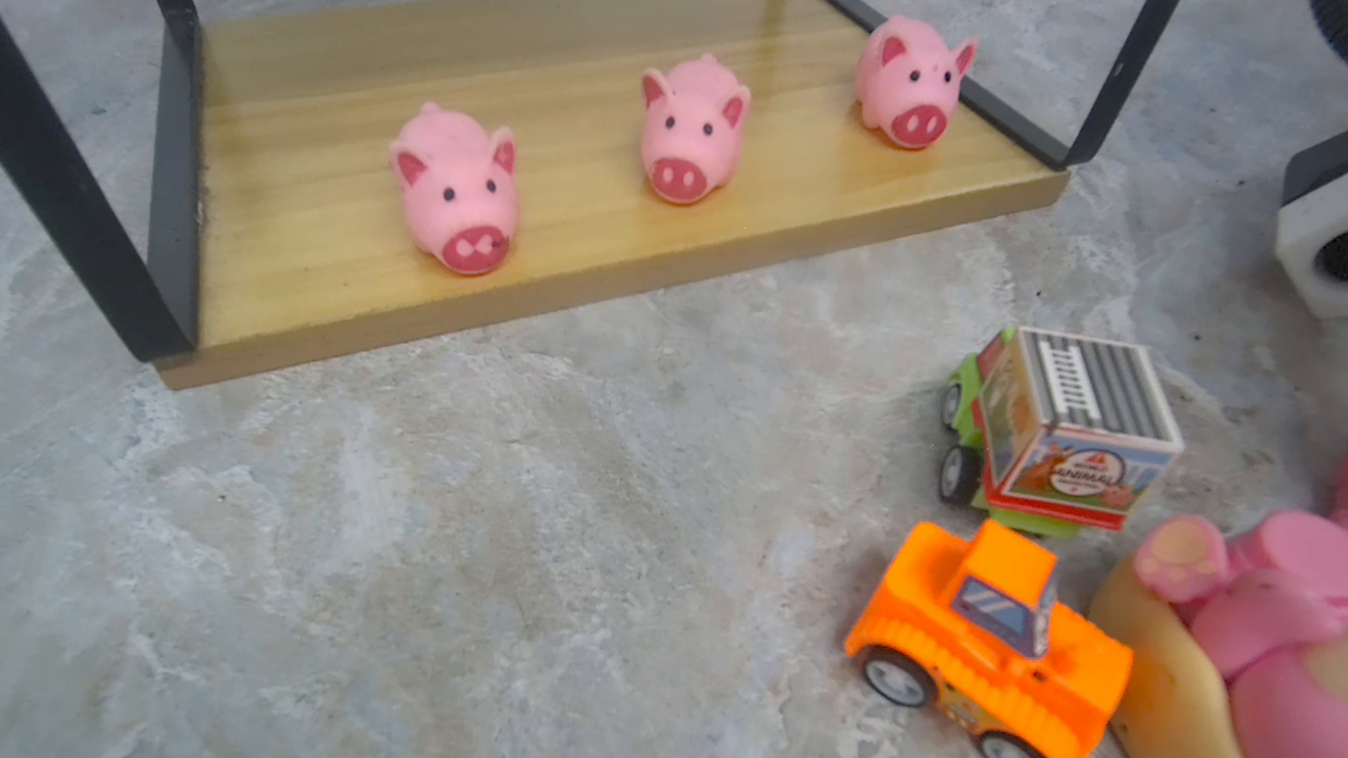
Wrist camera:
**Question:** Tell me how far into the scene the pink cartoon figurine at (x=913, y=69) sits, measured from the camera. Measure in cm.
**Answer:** The estimated depth of the pink cartoon figurine at (x=913, y=69) from the camera is 22.7 cm.

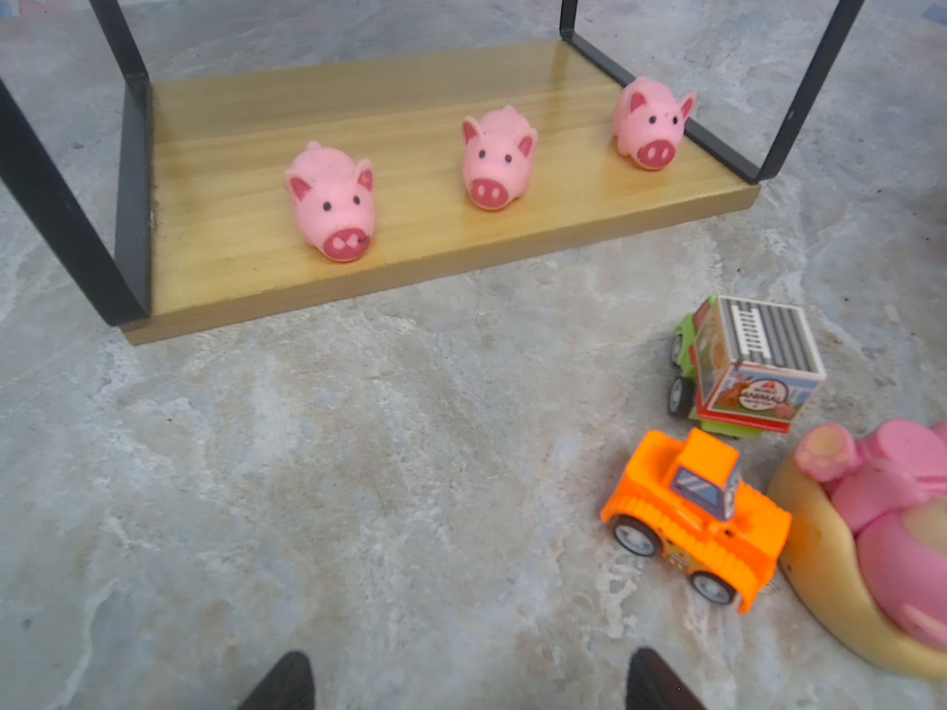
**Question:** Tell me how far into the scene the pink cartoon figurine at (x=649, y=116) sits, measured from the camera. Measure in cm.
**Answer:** The estimated depth of the pink cartoon figurine at (x=649, y=116) from the camera is 23.5 cm.

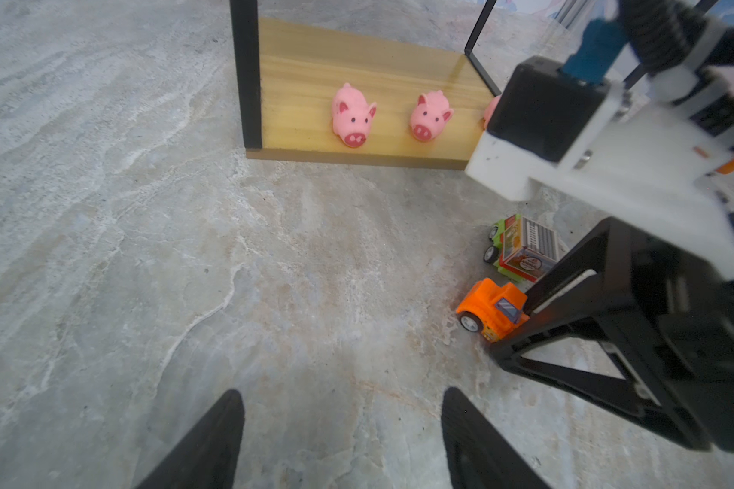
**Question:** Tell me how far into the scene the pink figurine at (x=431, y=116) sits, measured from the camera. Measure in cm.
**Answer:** The estimated depth of the pink figurine at (x=431, y=116) from the camera is 24.9 cm.

